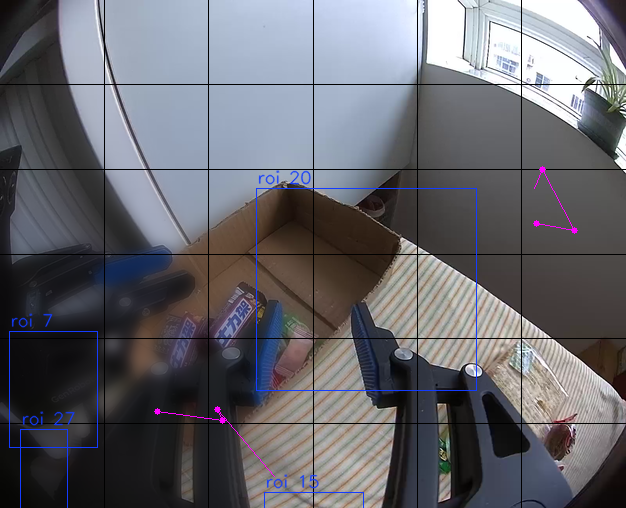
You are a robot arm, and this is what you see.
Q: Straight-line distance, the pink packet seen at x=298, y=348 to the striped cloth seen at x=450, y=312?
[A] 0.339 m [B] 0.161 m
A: B
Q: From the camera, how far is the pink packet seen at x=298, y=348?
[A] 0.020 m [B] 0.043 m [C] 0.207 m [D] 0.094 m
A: C
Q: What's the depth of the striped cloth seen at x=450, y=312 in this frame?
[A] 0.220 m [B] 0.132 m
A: A
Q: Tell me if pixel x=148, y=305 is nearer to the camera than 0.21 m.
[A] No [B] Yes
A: B
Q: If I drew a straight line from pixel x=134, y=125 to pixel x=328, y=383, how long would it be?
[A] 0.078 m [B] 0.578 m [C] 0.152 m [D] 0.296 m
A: D
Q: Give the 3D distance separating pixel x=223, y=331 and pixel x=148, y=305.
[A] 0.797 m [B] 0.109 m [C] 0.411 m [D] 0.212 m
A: B
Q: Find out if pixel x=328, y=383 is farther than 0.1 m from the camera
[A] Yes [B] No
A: A
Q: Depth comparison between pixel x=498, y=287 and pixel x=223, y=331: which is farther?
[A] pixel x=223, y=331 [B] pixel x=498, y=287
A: B
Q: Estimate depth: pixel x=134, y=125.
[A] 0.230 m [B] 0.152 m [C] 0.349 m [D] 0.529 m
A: B
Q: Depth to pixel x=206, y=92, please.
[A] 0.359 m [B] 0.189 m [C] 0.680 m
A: B
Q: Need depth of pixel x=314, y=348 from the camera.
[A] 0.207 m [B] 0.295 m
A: A
